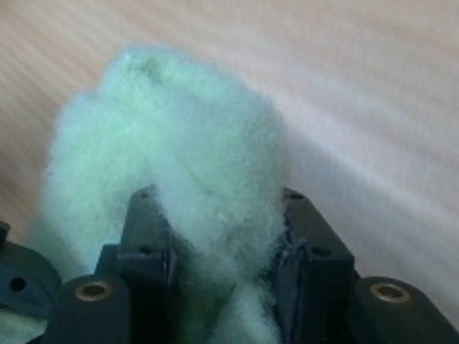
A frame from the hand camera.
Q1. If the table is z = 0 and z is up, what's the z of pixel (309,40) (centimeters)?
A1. about 0.0 cm

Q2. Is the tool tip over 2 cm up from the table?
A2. yes

